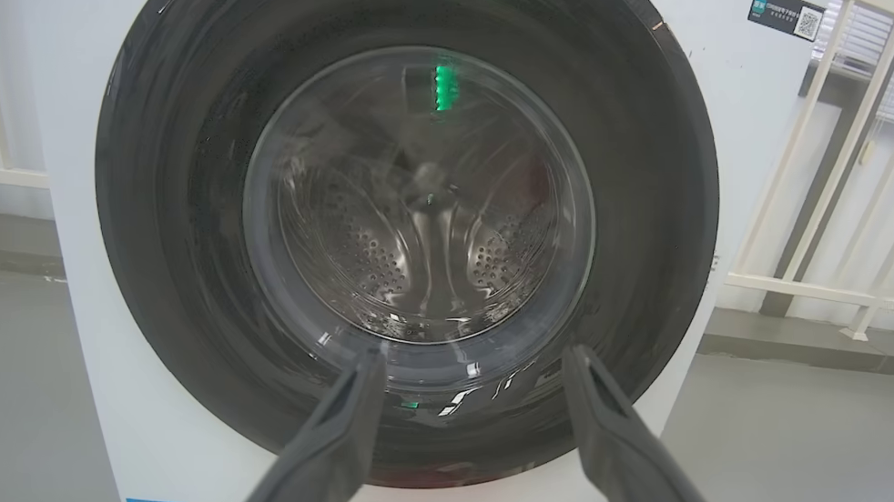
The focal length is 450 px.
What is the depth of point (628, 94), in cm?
32.3
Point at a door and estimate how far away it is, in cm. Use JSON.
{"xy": [180, 236], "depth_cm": 35.1}
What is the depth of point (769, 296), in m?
1.768
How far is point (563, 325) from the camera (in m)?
0.436
